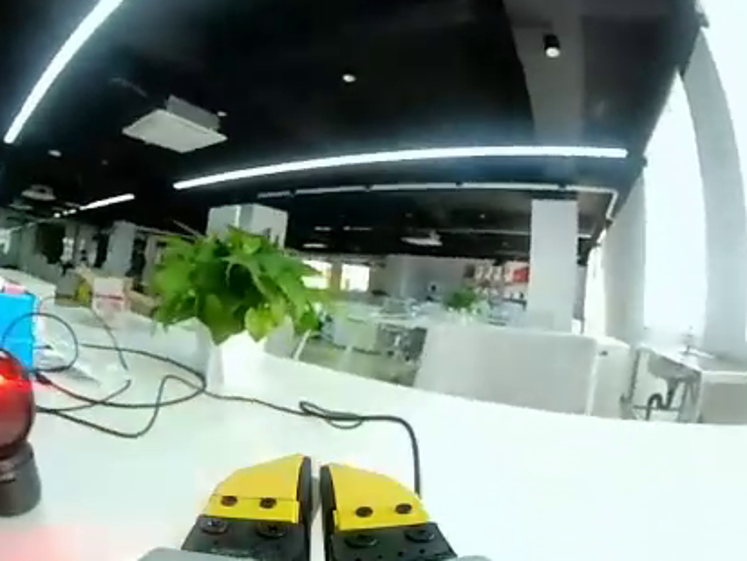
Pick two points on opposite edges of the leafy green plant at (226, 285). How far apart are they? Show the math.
Physical size: about 27.1 cm
Edge pixels: (155, 292), (303, 278)
Size in the image = sqrt((303 - 155)^2 + (292 - 278)^2) = 149 px
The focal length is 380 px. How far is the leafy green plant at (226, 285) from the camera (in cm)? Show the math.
Depth = focal length * physical size / size in the image = 380 * 27.1 / 149 = 69.1 cm
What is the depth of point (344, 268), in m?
5.37
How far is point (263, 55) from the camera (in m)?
2.68
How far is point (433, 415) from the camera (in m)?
0.65
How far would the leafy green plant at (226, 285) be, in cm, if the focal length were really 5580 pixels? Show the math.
Depth = focal length * physical size / size in the image = 5580 * 27.1 / 149 = 1014.9 cm
